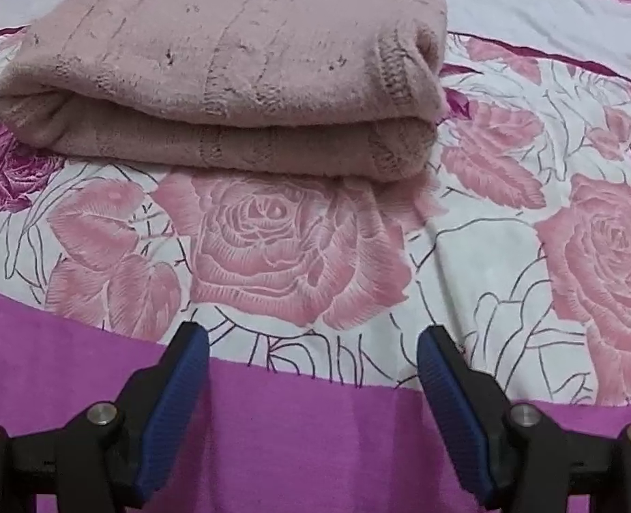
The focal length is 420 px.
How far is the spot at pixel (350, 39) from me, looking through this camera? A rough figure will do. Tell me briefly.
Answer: Around 6 inches.
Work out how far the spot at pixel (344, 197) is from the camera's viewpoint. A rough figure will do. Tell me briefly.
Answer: Roughly 7 inches from the viewpoint.
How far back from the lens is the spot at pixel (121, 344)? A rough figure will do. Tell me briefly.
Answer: Around 5 inches.
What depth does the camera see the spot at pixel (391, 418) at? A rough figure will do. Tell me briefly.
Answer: Estimated at 5 inches.
